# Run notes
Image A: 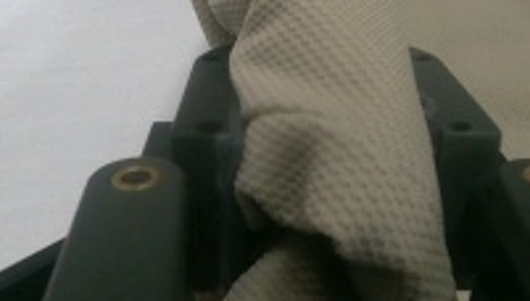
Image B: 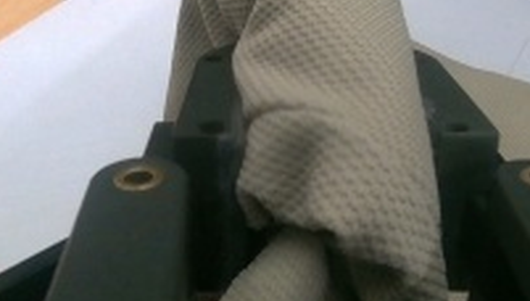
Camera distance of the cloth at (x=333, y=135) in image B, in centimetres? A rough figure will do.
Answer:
8 centimetres
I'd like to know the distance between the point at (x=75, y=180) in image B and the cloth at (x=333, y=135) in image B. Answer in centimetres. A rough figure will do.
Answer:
28 centimetres
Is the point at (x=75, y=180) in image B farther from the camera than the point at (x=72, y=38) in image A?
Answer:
yep
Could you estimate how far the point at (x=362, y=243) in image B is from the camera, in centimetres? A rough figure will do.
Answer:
8 centimetres
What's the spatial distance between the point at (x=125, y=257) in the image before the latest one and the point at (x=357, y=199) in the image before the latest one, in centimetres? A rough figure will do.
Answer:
3 centimetres
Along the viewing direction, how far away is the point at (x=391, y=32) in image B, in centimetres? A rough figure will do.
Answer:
9 centimetres
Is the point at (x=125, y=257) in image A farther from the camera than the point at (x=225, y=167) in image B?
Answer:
nope
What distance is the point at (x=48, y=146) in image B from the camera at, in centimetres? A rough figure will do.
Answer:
34 centimetres
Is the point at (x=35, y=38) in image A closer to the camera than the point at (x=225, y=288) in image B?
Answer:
nope
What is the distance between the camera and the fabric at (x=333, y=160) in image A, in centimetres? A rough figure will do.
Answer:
8 centimetres
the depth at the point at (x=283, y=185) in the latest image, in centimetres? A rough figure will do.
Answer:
8 centimetres
